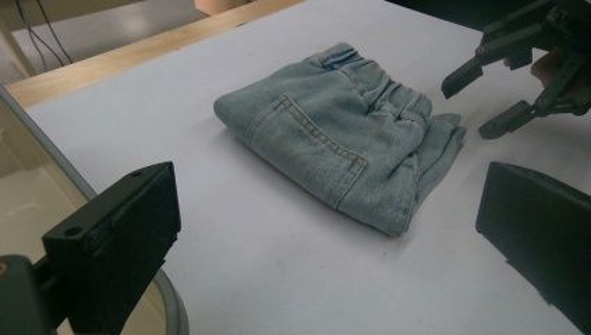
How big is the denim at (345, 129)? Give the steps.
Physical span ~ 18.1 cm
Edges: (267, 78), (433, 186)
Span in pixels = sqrt((433 - 267)**2 + (186 - 78)**2) = 198 px
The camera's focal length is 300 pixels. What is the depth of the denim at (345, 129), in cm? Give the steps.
Depth = focal length * physical span / span in pixels = 300 * 18.1 / 198 = 27.4 cm
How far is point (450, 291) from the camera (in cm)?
21.2
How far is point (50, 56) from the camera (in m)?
1.353
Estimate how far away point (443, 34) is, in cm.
49.3
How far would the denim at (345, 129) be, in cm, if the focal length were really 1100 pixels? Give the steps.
Depth = focal length * physical span / span in pixels = 1100 * 18.1 / 198 = 100.6 cm
